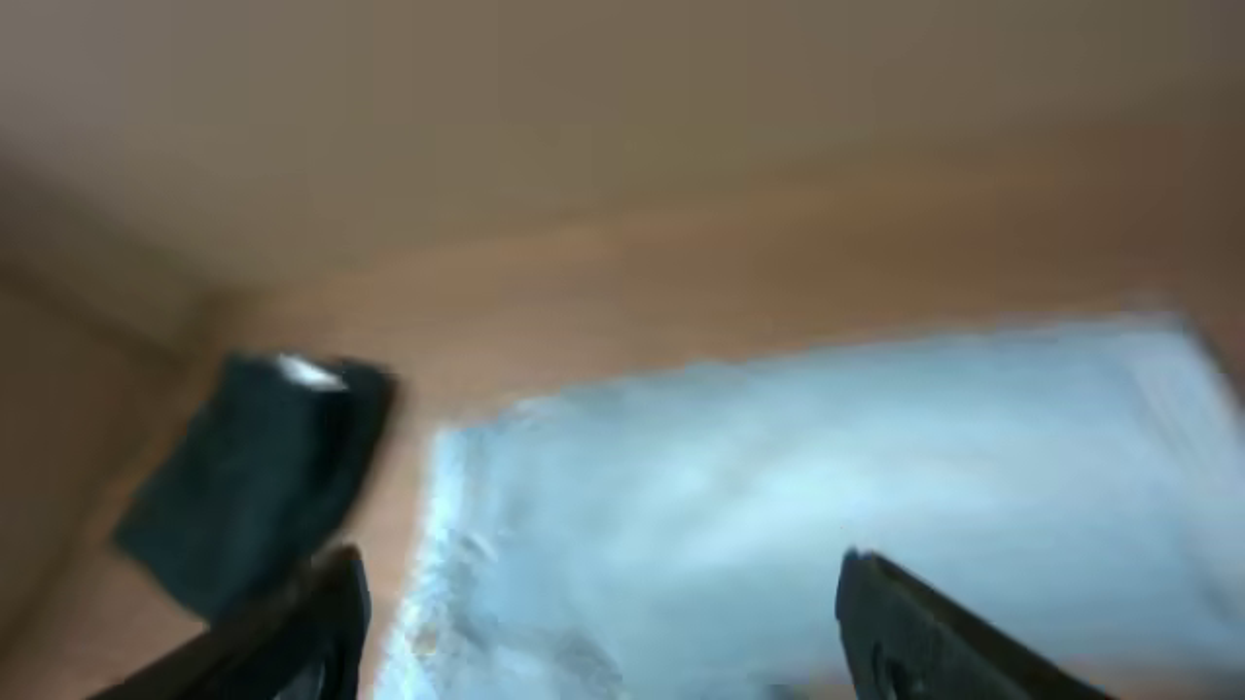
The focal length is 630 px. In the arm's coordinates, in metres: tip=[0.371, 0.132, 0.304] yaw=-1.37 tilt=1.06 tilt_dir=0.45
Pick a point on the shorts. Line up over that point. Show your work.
Shorts: at (818, 487)
Spot straight below the gripper: below the image
Gap right in the image ≈ -0.002 m
Gap up in the image ≈ 0.127 m
Image right, in the arm's axes = (cos(yaw), sin(yaw)) = (cos(-1.37), sin(-1.37)) = (0.199, -0.980)
Image up, in the arm's axes = (-sin(yaw), cos(yaw)) = (0.980, 0.199)
Move = gap right × image right + gap up × image up = -0.002 × (0.199, -0.980) + 0.127 × (0.980, 0.199) = (0.124, 0.027) m
New position = tip + move = (0.371, 0.132) + (0.124, 0.027) = (0.495, 0.159) m
Length of the move = √(0.124² + 0.027²) = 0.127 m
Lined up already (within 0.02 m)? 0.127 ≥ 0.02, so no
